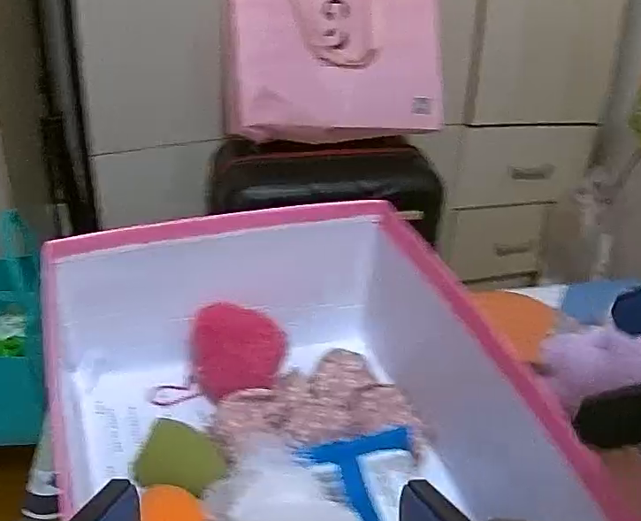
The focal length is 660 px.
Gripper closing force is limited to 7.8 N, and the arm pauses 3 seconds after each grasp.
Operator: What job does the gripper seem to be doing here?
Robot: It seems to be putting soft items into a box or taking them out.
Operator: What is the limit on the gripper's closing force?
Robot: The closing force is limited to 7.8 N.
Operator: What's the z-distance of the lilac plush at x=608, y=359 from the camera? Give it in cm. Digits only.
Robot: 38.7
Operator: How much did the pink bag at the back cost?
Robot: I can't tell the bag's price from the photo.
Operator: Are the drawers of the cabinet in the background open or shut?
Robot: They are shut.
